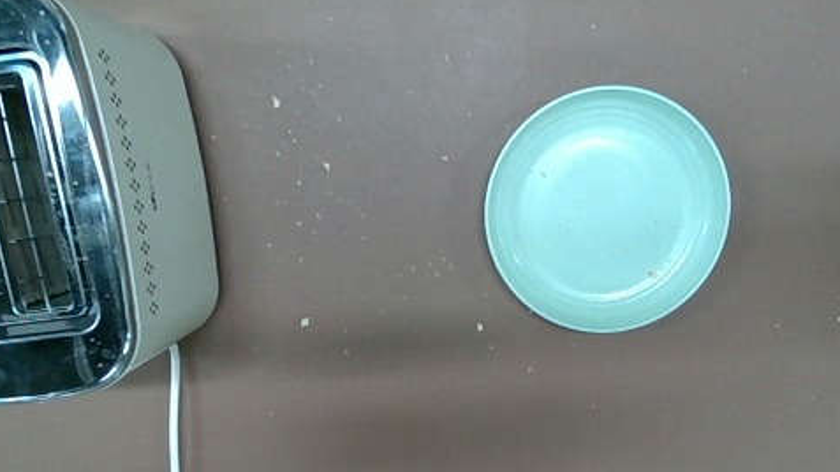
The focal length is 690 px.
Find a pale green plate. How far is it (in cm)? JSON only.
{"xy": [606, 208], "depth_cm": 56.7}
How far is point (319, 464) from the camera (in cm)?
61.9
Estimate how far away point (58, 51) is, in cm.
38.0
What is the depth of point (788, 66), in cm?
54.9
